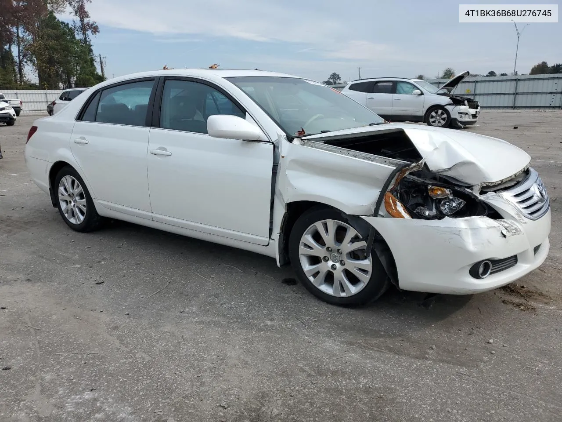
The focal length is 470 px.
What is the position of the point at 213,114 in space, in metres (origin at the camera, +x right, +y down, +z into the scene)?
(-0.56, -0.80, 3.88)

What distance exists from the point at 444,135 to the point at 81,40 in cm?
6179

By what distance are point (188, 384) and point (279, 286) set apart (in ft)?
4.43

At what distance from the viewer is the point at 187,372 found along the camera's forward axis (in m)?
2.65

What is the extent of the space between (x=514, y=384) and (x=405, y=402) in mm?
628

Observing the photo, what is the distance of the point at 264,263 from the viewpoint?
424cm

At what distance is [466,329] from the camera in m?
3.07

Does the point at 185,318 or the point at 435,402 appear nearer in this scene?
the point at 435,402

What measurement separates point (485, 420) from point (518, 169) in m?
1.78

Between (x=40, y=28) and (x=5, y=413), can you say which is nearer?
(x=5, y=413)

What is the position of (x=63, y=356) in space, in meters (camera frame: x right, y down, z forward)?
(-1.31, 0.87, 2.82)

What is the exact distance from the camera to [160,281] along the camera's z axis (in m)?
3.88

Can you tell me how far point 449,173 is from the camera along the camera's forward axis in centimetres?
301

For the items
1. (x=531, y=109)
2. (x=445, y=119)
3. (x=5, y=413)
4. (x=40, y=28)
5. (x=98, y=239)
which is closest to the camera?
(x=5, y=413)

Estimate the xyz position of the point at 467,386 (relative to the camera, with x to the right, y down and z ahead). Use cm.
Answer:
(99, 93, 250)

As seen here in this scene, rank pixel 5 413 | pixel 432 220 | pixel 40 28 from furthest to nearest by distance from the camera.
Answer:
pixel 40 28 → pixel 432 220 → pixel 5 413

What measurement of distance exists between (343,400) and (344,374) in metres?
0.22

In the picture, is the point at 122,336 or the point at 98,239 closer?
the point at 122,336

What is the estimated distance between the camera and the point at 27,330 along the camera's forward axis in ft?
10.2

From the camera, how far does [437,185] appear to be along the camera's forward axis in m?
2.97

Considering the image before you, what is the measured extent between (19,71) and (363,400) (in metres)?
59.8

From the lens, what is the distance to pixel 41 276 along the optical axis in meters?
4.00

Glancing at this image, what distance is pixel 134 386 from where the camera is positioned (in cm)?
253
